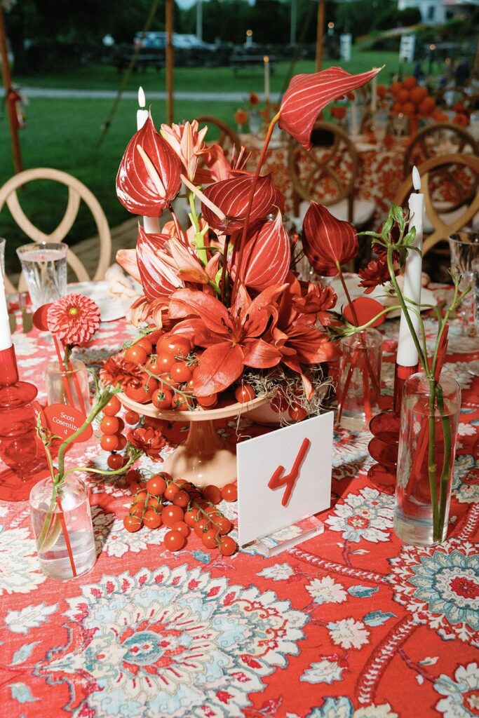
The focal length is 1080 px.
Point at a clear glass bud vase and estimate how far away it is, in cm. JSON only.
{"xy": [426, 459], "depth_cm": 122.5}
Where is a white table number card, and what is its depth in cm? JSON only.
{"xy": [283, 477], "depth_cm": 126.9}
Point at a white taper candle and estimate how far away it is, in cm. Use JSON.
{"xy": [412, 275], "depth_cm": 133.6}
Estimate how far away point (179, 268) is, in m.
1.29
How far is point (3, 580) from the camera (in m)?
1.24
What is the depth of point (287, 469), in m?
1.27
